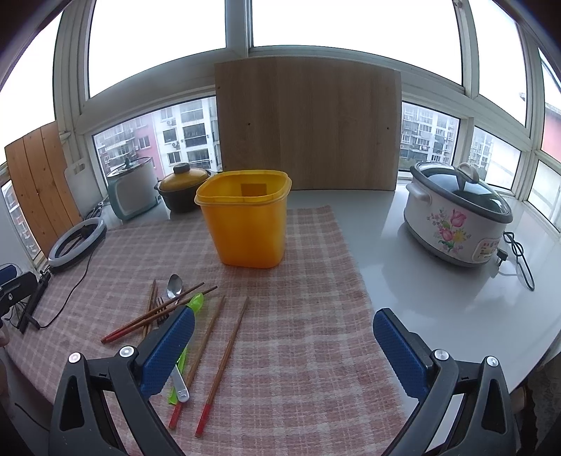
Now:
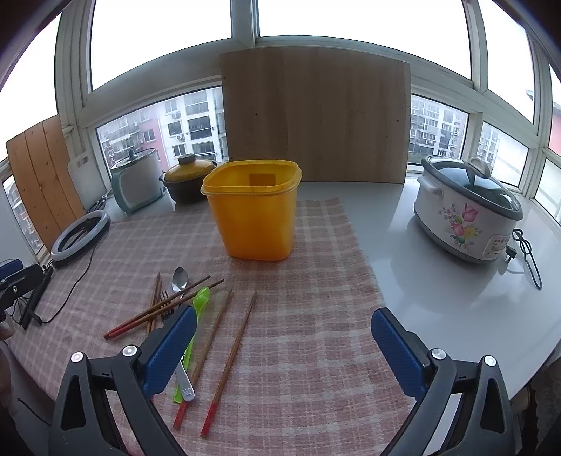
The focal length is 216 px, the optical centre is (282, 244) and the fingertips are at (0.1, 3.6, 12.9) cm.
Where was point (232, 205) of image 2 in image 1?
[224, 215]
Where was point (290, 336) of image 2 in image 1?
[280, 340]
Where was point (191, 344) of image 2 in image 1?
[186, 347]
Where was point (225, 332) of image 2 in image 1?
[218, 336]
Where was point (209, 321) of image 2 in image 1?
[203, 326]
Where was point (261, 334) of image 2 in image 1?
[253, 338]
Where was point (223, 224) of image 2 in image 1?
[216, 233]
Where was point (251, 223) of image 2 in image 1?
[243, 232]
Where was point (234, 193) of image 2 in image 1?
[226, 203]
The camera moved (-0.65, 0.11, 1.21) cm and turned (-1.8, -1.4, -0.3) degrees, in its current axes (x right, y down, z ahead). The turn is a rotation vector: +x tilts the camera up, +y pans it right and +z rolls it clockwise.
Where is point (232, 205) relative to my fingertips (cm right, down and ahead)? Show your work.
Same point in image 1: (224, 215)
Lens distortion: small
Without the rotation = (224, 215) rotated by (1.8, 1.4, 0.3) degrees = (230, 208)
Disparity in y = 208 − 205 = 3 px, too small to triangulate
Estimated depth ≈ 29.2 cm
Right of the camera = (x − centre x) × depth ÷ focal length = (232 − 282) × 29.2 ÷ 216 = -6.8 cm
Down from the camera = (y − centre y) × depth ÷ focal length = (205 − 244) × 29.2 ÷ 216 = -5.3 cm
Offset = (right, down, depth) − fingertips = (-6.8, -5.3, 29.2) − (0.1, 3.6, 12.9) = (-6.9, -8.9, 16.3) cm
Between the fingers? no
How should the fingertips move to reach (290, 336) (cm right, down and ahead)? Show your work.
Same point in image 1: (280, 340)
Lens distortion: small
Without the rotation = (280, 340) rotated by (1.8, 1.4, 0.3) degrees = (285, 332)
Disparity in x = 285 − 290 = -5 px, too small to triangulate
Estimated depth ≈ 26.1 cm
Right of the camera ≈ 1.0 cm
Down from the camera ≈ 11.9 cm
Offset = (right, down, depth) − fingertips = (1.0, 11.9, 26.1) − (0.1, 3.6, 12.9) = (0.9, 8.3, 13.2) cm
Between the fingers? no
